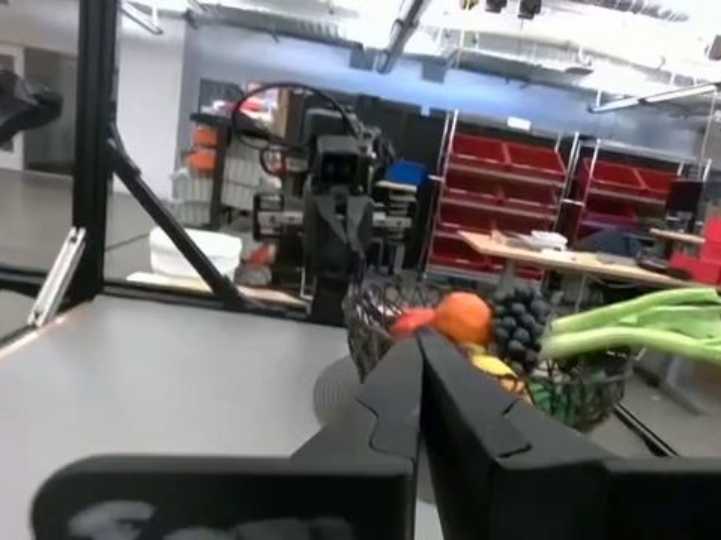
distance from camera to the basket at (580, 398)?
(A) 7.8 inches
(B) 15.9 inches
B
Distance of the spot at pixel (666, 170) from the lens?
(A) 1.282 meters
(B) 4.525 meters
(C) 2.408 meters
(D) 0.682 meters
B
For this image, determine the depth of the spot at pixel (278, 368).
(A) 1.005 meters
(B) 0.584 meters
B
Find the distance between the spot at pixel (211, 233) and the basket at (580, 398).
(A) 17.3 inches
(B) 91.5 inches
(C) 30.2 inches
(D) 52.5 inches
B
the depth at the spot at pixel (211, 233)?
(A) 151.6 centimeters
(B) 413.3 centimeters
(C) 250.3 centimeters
C
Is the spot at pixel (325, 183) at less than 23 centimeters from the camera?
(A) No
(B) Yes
A
